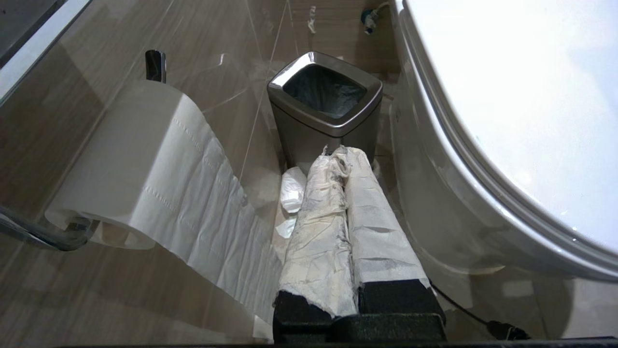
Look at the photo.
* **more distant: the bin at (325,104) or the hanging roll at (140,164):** The bin
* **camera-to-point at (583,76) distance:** 39.3 centimeters
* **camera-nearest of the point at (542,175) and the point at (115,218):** The point at (115,218)
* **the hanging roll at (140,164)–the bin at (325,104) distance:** 64.1 centimeters
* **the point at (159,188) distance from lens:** 19.5 centimeters
